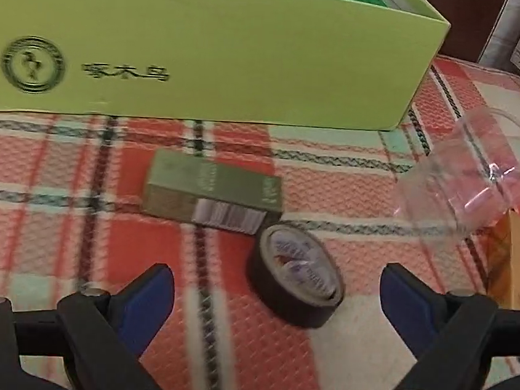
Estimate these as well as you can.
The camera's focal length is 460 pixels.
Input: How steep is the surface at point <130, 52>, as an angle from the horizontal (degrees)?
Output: 88
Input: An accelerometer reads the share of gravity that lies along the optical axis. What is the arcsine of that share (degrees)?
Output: 46
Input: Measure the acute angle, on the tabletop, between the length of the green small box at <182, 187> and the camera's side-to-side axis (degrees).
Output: 3
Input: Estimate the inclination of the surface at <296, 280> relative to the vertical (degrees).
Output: 88
